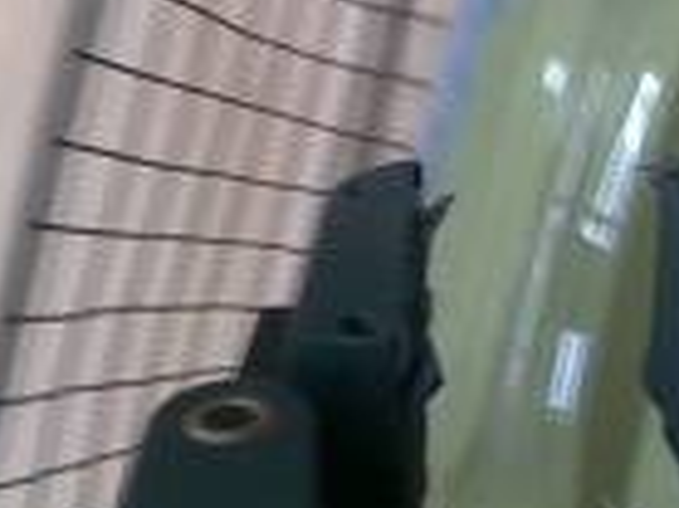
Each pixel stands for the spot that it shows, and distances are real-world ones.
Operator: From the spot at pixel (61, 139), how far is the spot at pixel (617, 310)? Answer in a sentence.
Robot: distance from the spot at pixel (61, 139) to the spot at pixel (617, 310) is roughly 6.1 inches
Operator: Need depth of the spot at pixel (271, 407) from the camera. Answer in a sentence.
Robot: In camera coordinates, the spot at pixel (271, 407) has a depth of 2.9 inches.
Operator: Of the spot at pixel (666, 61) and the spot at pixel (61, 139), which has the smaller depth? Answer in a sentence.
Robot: Comparing the spot at pixel (666, 61) with the spot at pixel (61, 139), the nearer to the camera is the spot at pixel (666, 61).
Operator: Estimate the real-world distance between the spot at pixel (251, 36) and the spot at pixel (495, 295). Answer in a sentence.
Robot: The spot at pixel (251, 36) and the spot at pixel (495, 295) are 3.9 inches apart.
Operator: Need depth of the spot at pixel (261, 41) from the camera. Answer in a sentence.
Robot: The spot at pixel (261, 41) appears at a camera distance of 9.1 inches.
